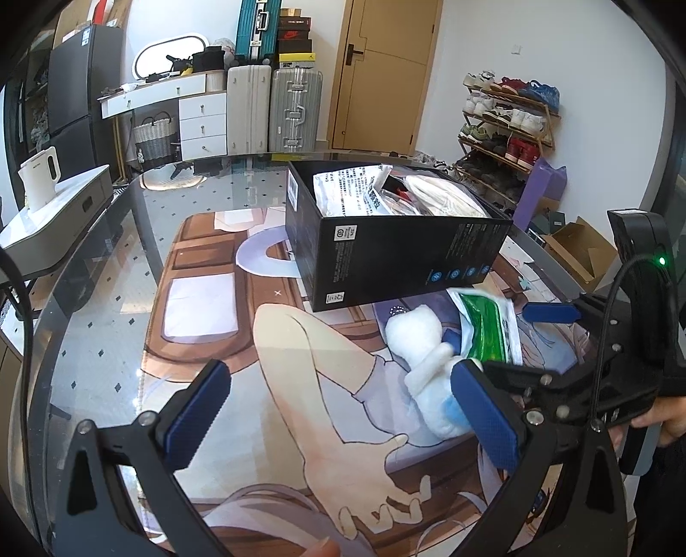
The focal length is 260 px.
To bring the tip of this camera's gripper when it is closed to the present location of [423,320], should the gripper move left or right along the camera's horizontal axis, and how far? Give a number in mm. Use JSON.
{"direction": "right", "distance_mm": 52}

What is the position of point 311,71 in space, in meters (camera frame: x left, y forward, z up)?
(0.199, 1.322, 1.419)

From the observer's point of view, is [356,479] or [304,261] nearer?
[356,479]

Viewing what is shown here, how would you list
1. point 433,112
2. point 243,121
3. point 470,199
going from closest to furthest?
point 470,199, point 243,121, point 433,112

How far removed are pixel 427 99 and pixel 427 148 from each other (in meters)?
0.536

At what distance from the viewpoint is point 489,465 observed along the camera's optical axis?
0.110m

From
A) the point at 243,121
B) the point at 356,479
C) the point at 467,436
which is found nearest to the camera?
the point at 356,479

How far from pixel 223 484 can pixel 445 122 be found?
2618mm

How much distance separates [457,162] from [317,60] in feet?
4.702

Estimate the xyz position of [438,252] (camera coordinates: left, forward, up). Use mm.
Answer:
(-72, 186, 24)

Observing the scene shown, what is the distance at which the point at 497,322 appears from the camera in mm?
171

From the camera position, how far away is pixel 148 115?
4.193ft

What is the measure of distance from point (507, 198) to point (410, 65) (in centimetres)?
164.4

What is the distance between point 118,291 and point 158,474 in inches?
8.19

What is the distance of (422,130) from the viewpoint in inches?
88.19

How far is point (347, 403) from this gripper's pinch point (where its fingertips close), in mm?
33

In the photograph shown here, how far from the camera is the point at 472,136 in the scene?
4.626 ft

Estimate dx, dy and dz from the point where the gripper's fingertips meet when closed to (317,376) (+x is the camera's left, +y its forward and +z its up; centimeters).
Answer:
(1.4, 1.8, -1.9)

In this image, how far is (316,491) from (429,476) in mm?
59

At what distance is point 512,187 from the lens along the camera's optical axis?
128.7 centimetres

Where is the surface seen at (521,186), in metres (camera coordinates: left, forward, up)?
(-1.105, 1.265, 0.609)

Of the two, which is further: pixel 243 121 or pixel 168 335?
pixel 243 121

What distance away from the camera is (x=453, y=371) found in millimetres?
107

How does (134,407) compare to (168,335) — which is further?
(168,335)

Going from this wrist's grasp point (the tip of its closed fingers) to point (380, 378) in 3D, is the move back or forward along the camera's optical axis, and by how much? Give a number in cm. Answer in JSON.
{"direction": "forward", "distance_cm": 2.2}

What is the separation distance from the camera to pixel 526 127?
0.987m

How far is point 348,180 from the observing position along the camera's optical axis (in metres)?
0.210
